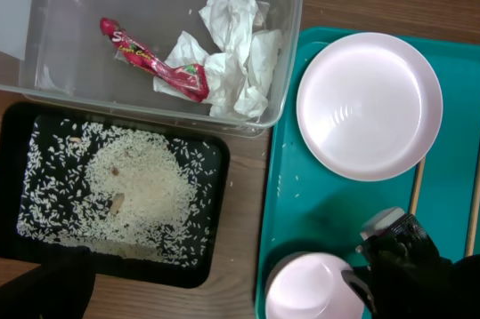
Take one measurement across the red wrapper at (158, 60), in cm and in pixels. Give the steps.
Physical size ≈ 13.4 cm
Edges: (101, 27), (208, 89)
Apparent size = √((208 - 101)² + (89 - 27)²) = 124 px
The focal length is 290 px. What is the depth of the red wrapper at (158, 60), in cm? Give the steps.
Distance = focal length × physical size / apparent size = 290 × 13.4 / 124 = 31.3 cm
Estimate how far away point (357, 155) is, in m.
0.383
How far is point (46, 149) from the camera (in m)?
0.373
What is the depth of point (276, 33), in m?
0.322
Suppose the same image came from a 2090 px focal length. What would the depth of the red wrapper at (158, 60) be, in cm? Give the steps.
Distance = focal length × physical size / apparent size = 2090 × 13.4 / 124 = 225.9 cm
